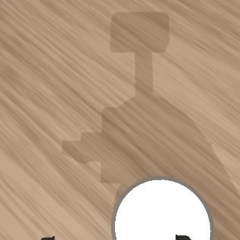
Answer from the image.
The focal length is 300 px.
[request] Straight-line distance, the spot at column 75, row 71 to the can seen at column 158, row 225 (centimeters)? Reply in plain English.
[reply] It comes to 18.6 cm.
[request] Tell me how far into the scene the spot at column 37, row 42 sits, measured from the camera. [centimeters] Reply in plain English.
[reply] Its depth is about 35.5 cm.
[request] Which of the spot at column 31, row 128 and the can seen at column 158, row 225 is at the greater distance from the camera? Reply in plain English.
[reply] The spot at column 31, row 128 is the farther one.
[request] farther from camera: the spot at column 145, row 200 than the spot at column 84, row 157?
[reply] Nope
[request] Identify the one closer to the camera: the spot at column 75, row 71 or the spot at column 106, row 237. Reply in plain English.
[reply] I'd say the spot at column 106, row 237.
[request] How far away from the viewer does the spot at column 18, row 132 sit (centimeters)? Reply in plain English.
[reply] Around 32.1 cm.
